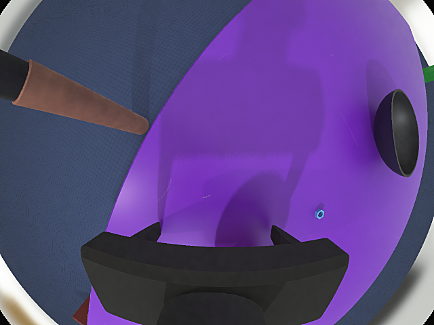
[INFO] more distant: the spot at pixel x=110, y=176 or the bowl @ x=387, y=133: the spot at pixel x=110, y=176
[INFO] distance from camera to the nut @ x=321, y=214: 0.151 m
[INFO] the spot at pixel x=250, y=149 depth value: 0.147 m
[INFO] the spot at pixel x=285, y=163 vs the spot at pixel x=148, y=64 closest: the spot at pixel x=285, y=163
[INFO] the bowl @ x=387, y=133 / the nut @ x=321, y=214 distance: 0.124 m
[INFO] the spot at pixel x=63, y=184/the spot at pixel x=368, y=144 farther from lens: the spot at pixel x=63, y=184
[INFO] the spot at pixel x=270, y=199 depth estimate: 0.150 m
